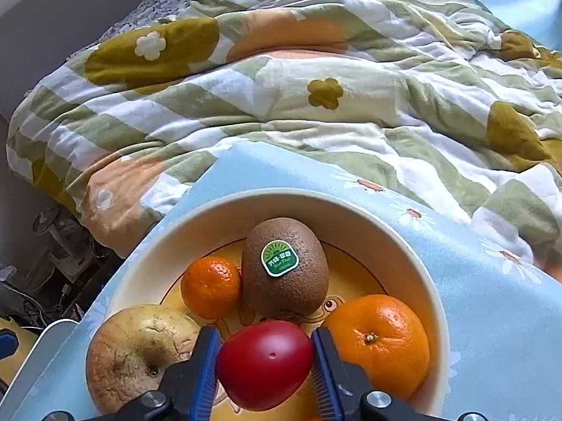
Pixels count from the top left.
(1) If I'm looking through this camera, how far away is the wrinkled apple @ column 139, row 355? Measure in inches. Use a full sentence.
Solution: The distance between the lens and the wrinkled apple @ column 139, row 355 is 5.6 inches.
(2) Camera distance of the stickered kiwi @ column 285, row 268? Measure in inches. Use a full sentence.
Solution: The camera sees the stickered kiwi @ column 285, row 268 at a depth of 6.7 inches.
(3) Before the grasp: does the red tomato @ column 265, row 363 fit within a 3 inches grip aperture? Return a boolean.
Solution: True
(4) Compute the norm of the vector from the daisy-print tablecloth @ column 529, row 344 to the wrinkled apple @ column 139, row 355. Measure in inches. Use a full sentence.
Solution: distance from the daisy-print tablecloth @ column 529, row 344 to the wrinkled apple @ column 139, row 355 is roughly 9.2 inches
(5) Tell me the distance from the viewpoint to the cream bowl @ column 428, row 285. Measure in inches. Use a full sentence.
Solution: Seen from the camera, the cream bowl @ column 428, row 285 lies at a depth of 6.2 inches.
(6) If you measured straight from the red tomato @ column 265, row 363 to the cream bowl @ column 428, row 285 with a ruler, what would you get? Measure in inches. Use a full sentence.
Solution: The red tomato @ column 265, row 363 and the cream bowl @ column 428, row 285 sit about 4.1 inches from each other.
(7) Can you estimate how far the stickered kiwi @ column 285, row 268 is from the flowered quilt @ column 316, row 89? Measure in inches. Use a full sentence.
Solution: The straight-line distance between the flowered quilt @ column 316, row 89 and the stickered kiwi @ column 285, row 268 is 18.9 inches.
